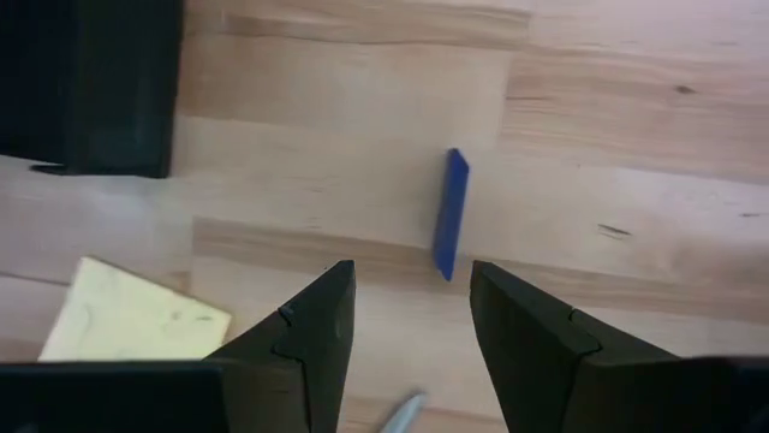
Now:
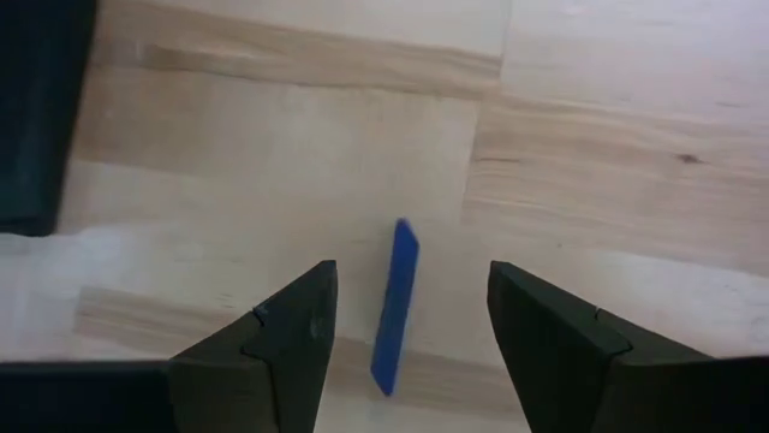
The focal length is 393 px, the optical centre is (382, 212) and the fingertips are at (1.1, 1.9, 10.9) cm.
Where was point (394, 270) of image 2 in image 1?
[448, 189]
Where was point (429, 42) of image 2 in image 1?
[468, 2]
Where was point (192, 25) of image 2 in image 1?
out of view
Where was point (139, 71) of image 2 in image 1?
[226, 38]
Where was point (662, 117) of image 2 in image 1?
[665, 56]
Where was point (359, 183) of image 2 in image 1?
[415, 122]
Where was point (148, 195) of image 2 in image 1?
[243, 141]
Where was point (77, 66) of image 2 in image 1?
[174, 36]
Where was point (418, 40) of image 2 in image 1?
[459, 0]
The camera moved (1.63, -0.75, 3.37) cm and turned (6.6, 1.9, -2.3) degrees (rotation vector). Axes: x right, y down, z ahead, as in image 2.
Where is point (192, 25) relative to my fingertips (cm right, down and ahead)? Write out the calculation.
In image 1: out of view, so can't triangulate
Depth by eye ~ 13.4 cm
Right of the camera = (x - centre x) * depth / focal length = (192 - 382) * 13.4 / 393 = -6.5 cm
Down from the camera = (y - centre y) * depth / focal length = (25 - 212) * 13.4 / 393 = -6.4 cm
From the fingertips = (right, down, depth) - fingertips = (-6.5, -6.4, 13.4) - (1.1, 1.9, 10.9) = (-7.6, -8.3, 2.5) cm
Between the fingers? no
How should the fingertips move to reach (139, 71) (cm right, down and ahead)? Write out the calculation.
In image 1: (226, 38)
Lens distortion: small
With the camera's turn undone = (226, 38) rotated by (-6.6, -1.9, 2.3) degrees = (224, 82)
Disparity in x = 224 - 139 = 85 px
Pixels from centre = 224 - 382 = -158 px
Depth = (focal length * move right - pixels from centre * move ahead) / disparity = (393 * 1.63 - (-158) * 3.37) / 85 = (640.59 - (-532.46)) / 85 = 1173.05 / 85 = 13.8 cm
Right of the camera = (x - centre x) * depth / focal length = (139 - 382) * 13.8 / 393 = -8.5 cm
Down from the camera = (y - centre y) * depth / focal length = (71 - 212) * 13.8 / 393 = -5.0 cm
From the fingertips = (right, down, depth) - fingertips = (-8.5, -5.0, 13.8) - (1.1, 1.9, 10.9) = (-9.6, -6.9, 2.9) cm
Between the fingers? no
